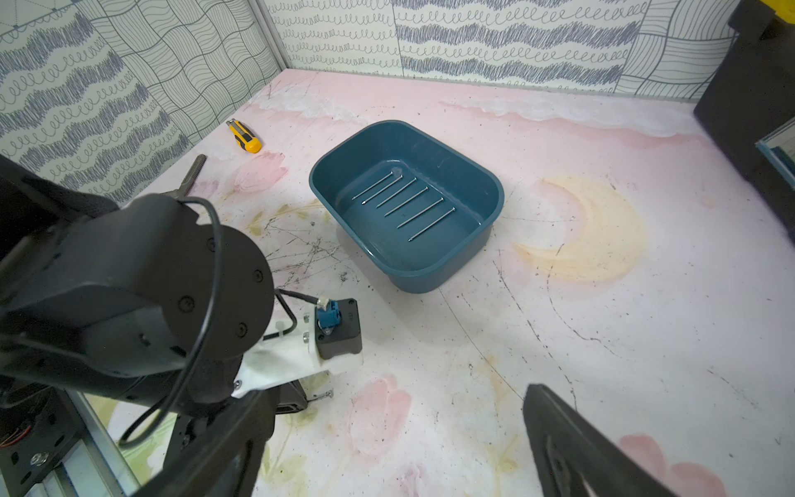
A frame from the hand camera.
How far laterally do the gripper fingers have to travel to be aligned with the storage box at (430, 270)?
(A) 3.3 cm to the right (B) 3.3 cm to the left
A
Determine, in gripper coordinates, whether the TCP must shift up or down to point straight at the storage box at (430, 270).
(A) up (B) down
B
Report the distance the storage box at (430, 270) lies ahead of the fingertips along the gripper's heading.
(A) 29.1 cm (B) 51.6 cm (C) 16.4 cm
C
